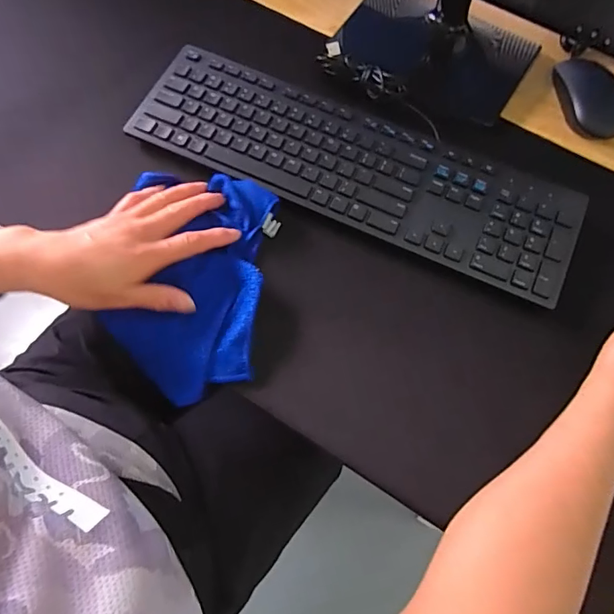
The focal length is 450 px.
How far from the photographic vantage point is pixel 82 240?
36.0 cm

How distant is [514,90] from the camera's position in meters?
0.502

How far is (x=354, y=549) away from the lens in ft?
3.094

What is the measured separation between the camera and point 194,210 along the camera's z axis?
40.8cm

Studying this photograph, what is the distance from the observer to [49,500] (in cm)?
25.9

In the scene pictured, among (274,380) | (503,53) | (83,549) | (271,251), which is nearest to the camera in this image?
(83,549)

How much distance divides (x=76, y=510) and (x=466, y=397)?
0.292m

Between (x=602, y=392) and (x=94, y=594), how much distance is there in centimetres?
34.8

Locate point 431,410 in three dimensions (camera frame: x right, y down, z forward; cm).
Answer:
(10.4, 8.6, 37.8)

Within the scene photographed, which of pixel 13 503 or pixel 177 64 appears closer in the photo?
pixel 13 503

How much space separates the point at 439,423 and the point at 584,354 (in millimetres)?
130

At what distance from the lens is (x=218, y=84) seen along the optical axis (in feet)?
1.536

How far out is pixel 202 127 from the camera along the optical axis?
17.80 inches

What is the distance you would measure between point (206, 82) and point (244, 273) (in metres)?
0.222

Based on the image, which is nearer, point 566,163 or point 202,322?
point 202,322

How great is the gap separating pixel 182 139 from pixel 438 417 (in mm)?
352

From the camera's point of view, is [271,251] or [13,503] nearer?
[13,503]

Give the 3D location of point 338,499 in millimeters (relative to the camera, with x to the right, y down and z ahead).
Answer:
(72, 448, 1052)

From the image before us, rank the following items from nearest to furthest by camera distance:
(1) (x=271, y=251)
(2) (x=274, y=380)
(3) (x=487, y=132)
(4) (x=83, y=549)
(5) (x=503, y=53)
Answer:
1. (4) (x=83, y=549)
2. (2) (x=274, y=380)
3. (1) (x=271, y=251)
4. (3) (x=487, y=132)
5. (5) (x=503, y=53)

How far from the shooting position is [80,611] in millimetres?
215

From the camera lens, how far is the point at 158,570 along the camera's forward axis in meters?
0.254

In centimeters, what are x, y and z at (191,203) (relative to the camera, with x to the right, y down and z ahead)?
(-10.4, -9.4, 40.9)

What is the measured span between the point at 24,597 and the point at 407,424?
27.4 centimetres
